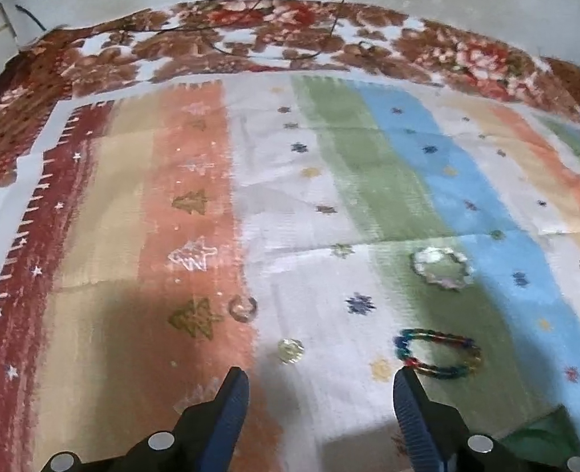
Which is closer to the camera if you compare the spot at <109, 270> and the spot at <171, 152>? The spot at <109, 270>.
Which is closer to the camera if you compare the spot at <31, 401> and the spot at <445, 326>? The spot at <31, 401>.
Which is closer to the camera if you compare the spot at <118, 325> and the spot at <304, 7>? The spot at <118, 325>.
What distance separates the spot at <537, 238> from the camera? 36.6 cm.
